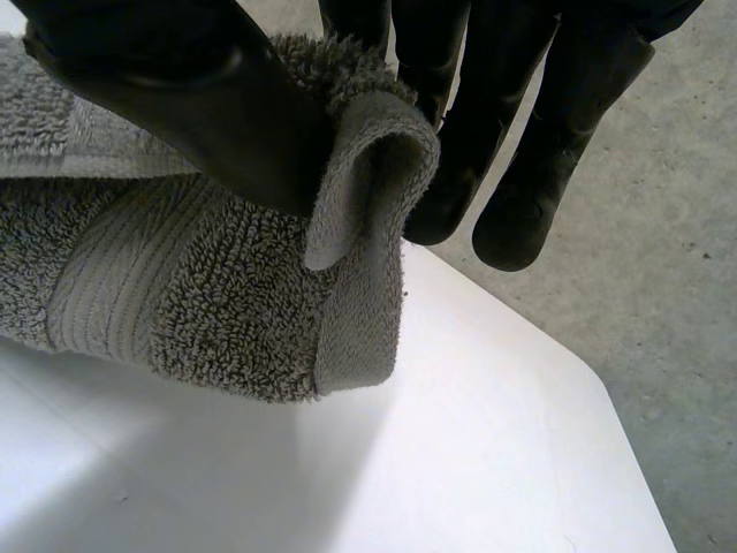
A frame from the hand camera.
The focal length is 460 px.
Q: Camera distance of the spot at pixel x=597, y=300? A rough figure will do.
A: 25 inches, roughly.
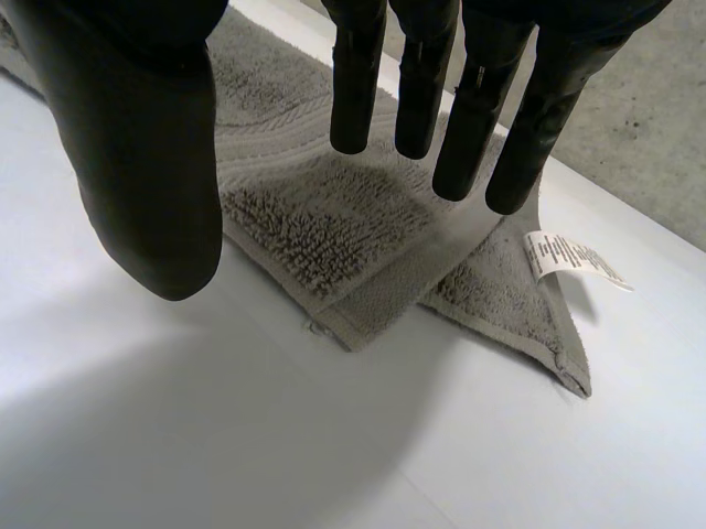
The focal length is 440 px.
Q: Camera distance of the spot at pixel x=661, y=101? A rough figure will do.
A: 19 inches, roughly.
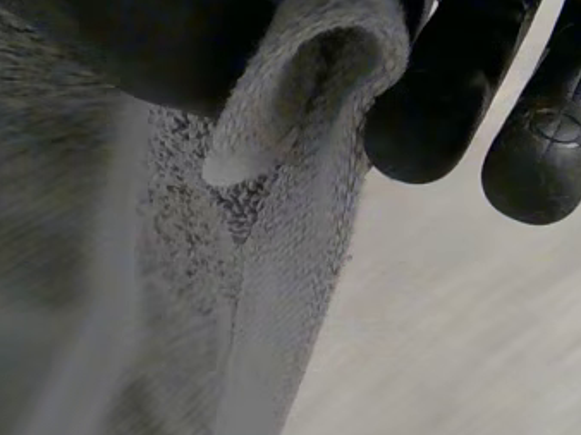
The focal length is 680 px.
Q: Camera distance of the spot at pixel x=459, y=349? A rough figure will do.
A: 22 inches, roughly.
